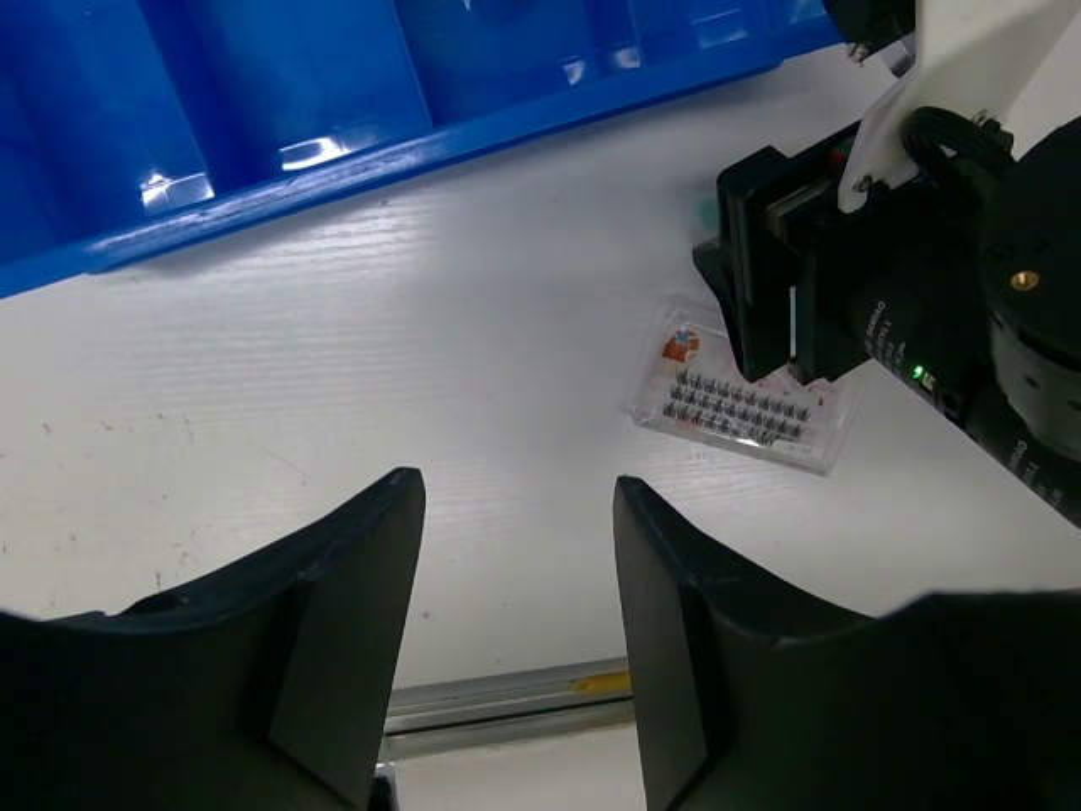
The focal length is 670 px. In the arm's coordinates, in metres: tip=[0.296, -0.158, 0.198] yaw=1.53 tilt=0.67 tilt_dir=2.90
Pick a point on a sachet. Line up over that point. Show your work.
Sachet: pixel (738, 402)
Going straight down, the gripper lands at: (471, 358)
Gap right in the image ≈ 0.141 m
Gap up in the image ≈ -0.025 m
Image right, in the arm's axes = (cos(yaw), sin(yaw)) = (cos(1.53), sin(1.53)) = (0.041, 0.999)
Image up, in the arm's axes = (-sin(yaw), cos(yaw)) = (-0.999, 0.041)
Move = gap right * image right + gap up * image up = 0.141 * (0.041, 0.999) + (-0.025) * (-0.999, 0.041) = (0.031, 0.140) m
Goal = tip + move = (0.296, -0.158) + (0.031, 0.140) = (0.327, -0.018) m
Length of the move = sqrt(0.031^2 + 0.140^2) = 0.143 m
Lined up already (within 0.02 m)? 0.143 >= 0.02, so no
